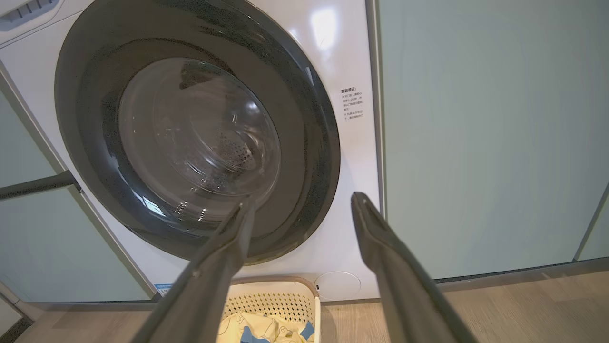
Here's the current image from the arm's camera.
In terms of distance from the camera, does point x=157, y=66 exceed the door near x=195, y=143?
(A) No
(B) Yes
A

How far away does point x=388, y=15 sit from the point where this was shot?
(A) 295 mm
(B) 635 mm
A

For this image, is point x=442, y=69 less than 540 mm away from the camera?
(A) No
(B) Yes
B

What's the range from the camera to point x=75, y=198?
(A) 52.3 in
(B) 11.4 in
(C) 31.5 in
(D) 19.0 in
D

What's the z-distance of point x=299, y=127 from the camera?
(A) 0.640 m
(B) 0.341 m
B

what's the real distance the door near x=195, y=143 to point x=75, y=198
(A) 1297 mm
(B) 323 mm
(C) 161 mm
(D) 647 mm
B

